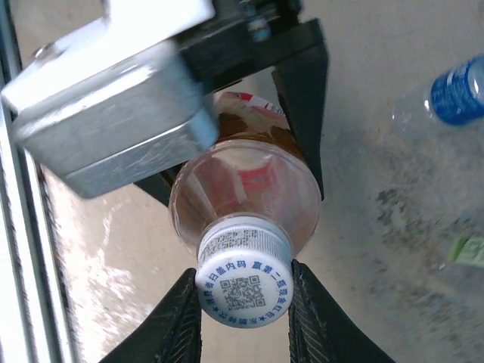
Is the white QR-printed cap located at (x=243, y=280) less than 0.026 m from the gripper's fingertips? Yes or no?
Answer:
Yes.
